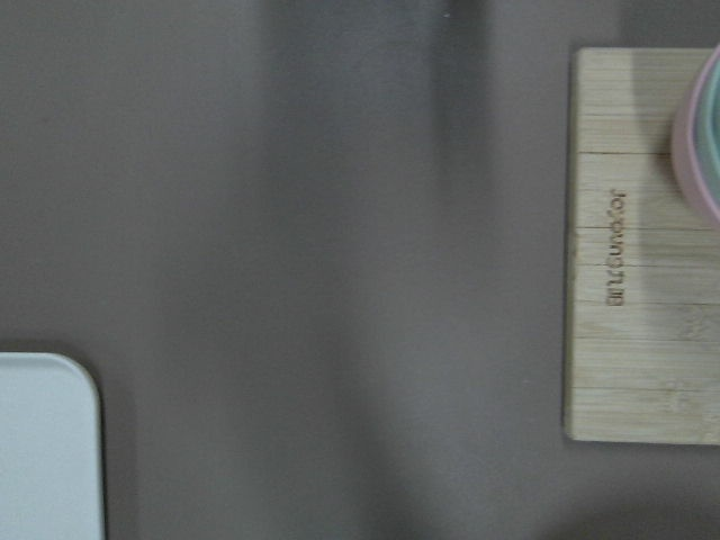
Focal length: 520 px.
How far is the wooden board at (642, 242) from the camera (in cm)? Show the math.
True size ≈ 23.7 cm
Endpoints: (642, 50), (642, 441)
Size in pixels = 441 - 50 = 391 px
Depth = focal length · true size / size in pixels = 520 · 23.7 / 391 = 31.5 cm
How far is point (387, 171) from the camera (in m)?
0.335
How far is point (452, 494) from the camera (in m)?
0.341
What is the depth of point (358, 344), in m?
0.340
